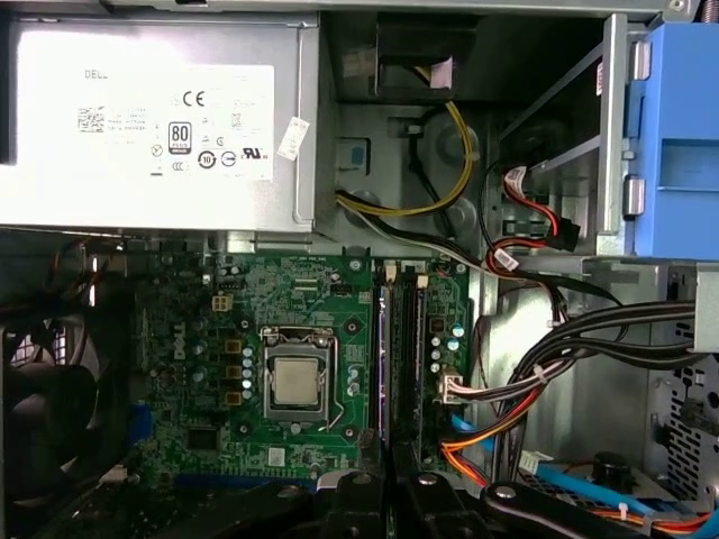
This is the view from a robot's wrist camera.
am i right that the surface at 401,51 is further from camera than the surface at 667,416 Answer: No.
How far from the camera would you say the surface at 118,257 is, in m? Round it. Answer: 0.28 m.
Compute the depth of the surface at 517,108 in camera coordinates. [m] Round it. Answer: 0.30 m.
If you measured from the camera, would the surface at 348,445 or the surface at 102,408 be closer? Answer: The surface at 102,408.
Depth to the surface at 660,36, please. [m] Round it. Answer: 0.15 m.
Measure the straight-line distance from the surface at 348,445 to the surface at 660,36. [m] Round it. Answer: 0.28 m.
